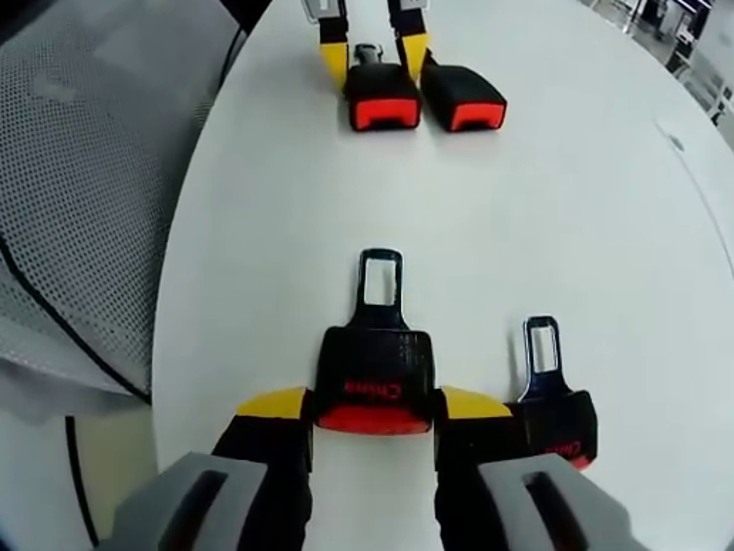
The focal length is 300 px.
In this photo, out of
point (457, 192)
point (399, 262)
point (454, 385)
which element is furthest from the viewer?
point (457, 192)

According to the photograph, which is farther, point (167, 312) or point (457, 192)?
point (457, 192)

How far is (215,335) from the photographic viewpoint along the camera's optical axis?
5.76 inches

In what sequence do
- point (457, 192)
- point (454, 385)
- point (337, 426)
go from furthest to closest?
point (457, 192)
point (454, 385)
point (337, 426)

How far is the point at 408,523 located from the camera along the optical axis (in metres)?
0.11

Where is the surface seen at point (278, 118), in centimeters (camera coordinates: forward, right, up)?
(21.8, -7.3, 12.9)

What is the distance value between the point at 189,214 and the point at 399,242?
0.14 meters

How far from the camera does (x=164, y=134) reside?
20.1 cm

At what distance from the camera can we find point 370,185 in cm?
18.8

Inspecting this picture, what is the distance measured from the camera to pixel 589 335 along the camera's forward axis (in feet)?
0.49

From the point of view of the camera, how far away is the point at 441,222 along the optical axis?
6.97 inches

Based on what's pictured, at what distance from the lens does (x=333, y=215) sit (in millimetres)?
178

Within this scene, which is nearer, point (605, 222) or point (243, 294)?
point (243, 294)

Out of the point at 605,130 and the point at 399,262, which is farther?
the point at 605,130

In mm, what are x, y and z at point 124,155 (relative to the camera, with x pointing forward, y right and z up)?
(158, -181, 88)

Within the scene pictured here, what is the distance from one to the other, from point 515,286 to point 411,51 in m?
0.19

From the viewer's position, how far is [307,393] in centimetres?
10.3

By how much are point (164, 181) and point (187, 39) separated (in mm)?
179

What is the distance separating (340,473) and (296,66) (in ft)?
1.14

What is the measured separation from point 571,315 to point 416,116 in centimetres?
17.2

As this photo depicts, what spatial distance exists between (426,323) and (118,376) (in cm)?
17.9

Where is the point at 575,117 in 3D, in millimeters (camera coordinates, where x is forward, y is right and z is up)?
(243, 233, 173)

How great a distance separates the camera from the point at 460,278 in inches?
6.40
